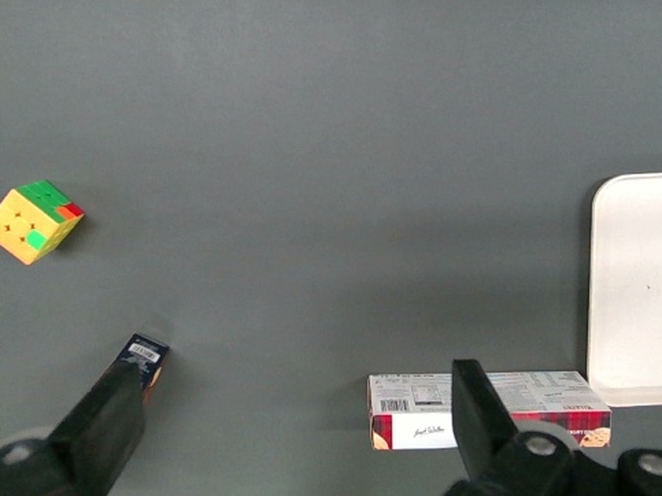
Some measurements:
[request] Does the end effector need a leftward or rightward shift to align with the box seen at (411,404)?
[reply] right
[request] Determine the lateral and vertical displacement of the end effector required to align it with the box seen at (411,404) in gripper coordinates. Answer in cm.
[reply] Right: 9.6 cm, down: 22.5 cm.
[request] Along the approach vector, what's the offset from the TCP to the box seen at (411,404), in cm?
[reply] 34.5 cm.
